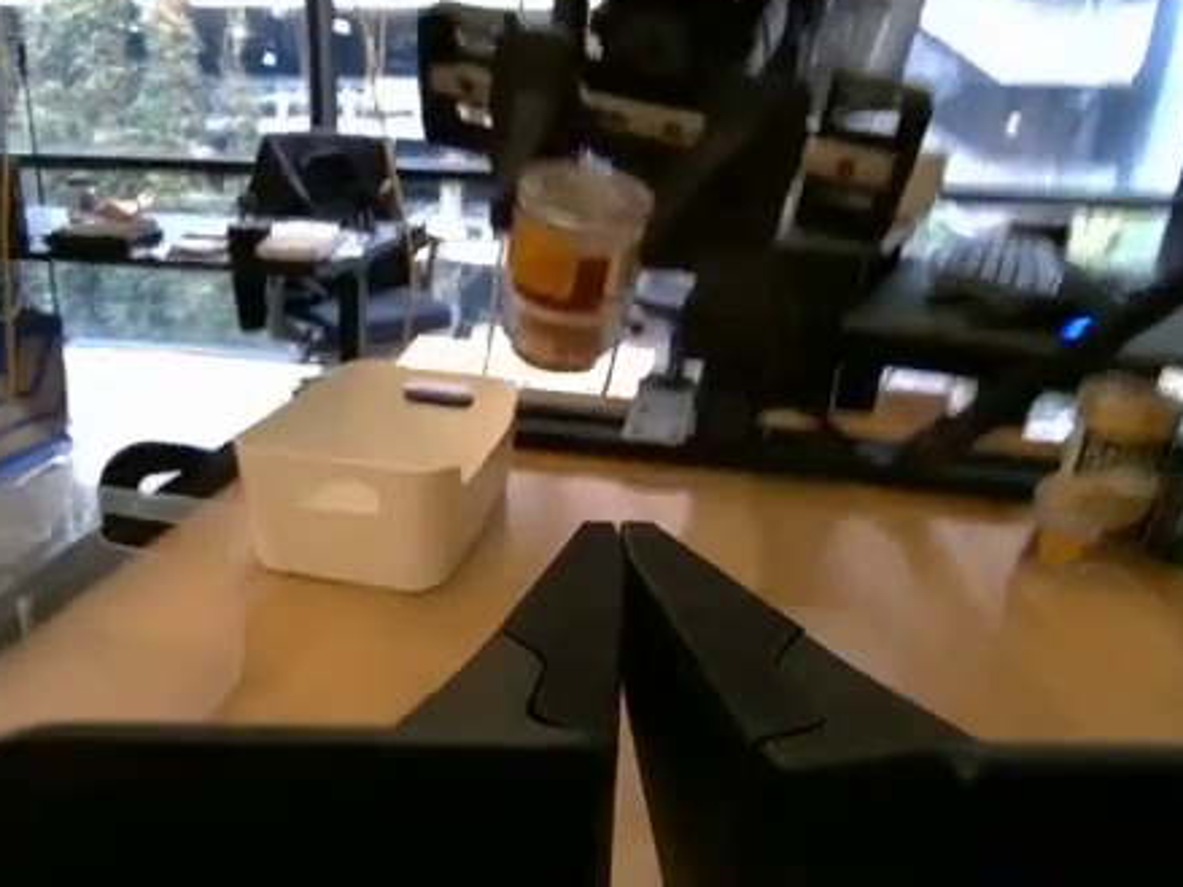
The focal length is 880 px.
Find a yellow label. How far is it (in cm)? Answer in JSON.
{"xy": [542, 257], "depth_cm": 26.0}
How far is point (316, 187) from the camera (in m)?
3.005
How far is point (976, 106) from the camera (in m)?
2.899
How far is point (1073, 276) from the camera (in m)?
1.060
